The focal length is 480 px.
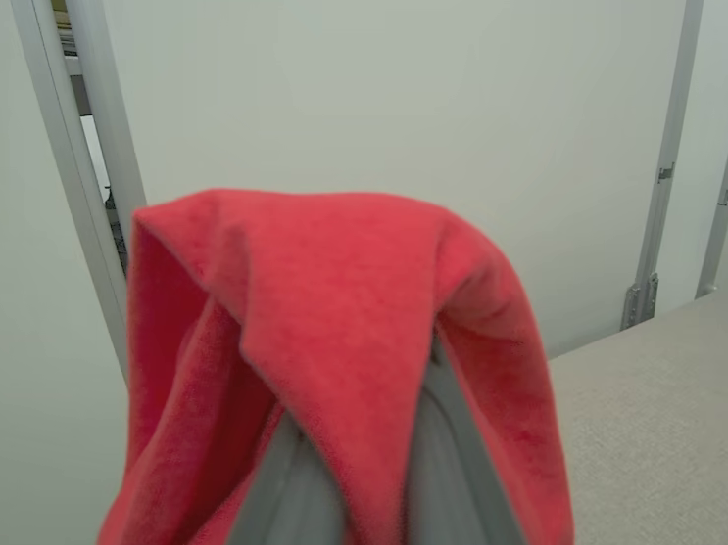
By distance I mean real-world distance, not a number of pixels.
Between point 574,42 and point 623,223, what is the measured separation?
468mm

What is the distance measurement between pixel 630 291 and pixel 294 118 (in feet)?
3.34

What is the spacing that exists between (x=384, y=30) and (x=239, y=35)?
195mm

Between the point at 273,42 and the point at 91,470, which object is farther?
the point at 91,470

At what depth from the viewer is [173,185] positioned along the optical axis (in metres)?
0.57

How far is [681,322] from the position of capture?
0.70 metres

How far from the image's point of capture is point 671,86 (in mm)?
987

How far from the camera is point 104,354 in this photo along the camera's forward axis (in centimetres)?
60.3

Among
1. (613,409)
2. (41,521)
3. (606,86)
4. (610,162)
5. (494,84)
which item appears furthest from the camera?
(610,162)

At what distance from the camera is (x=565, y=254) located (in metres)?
1.01

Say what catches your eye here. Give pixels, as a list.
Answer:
- bright red hanging garment (347, 310)

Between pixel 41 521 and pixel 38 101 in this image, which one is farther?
pixel 41 521

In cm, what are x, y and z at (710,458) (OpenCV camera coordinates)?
(34.6, 18.6, 45.6)

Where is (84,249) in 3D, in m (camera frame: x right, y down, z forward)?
(-0.319, -0.027, 0.552)

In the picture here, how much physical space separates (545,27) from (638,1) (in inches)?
9.80

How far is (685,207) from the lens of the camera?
102.4cm

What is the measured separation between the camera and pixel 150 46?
508 millimetres

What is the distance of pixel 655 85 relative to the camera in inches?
37.77
